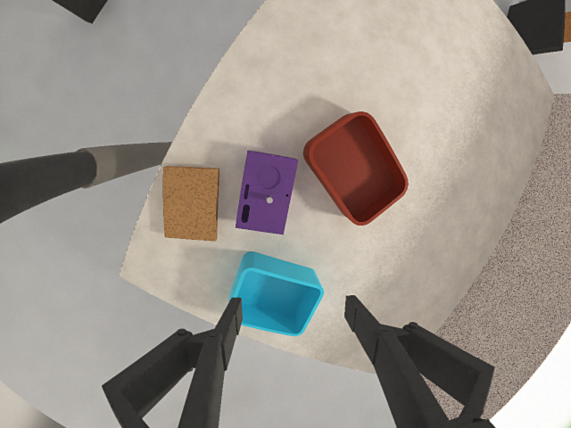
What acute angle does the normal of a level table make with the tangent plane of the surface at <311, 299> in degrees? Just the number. 1
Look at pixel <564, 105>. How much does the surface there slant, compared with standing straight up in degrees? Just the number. 0
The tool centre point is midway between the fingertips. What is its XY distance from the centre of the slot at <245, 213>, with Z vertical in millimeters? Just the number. 52
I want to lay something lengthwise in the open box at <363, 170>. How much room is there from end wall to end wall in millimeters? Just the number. 186
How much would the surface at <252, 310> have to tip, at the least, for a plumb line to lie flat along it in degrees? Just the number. 1
